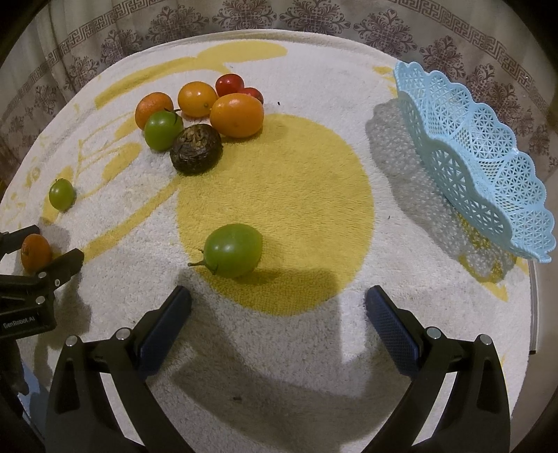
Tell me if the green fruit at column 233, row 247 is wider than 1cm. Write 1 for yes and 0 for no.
1

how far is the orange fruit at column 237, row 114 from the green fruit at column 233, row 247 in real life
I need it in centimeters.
about 9.9cm

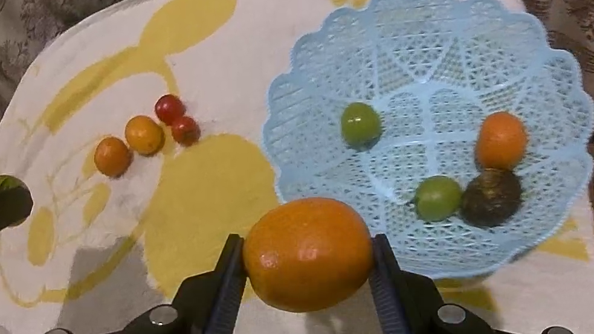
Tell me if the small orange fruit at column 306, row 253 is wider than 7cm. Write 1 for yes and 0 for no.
0

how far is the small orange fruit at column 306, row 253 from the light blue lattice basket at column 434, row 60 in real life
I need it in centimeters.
about 22.9cm

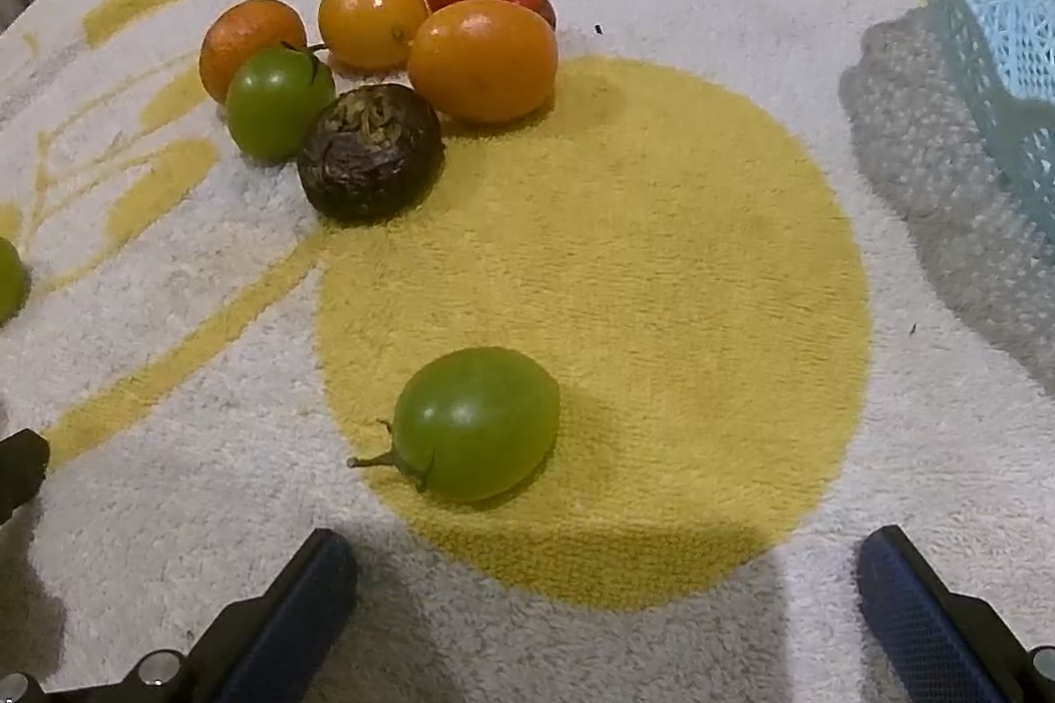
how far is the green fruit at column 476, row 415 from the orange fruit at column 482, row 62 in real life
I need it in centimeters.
about 9.8cm

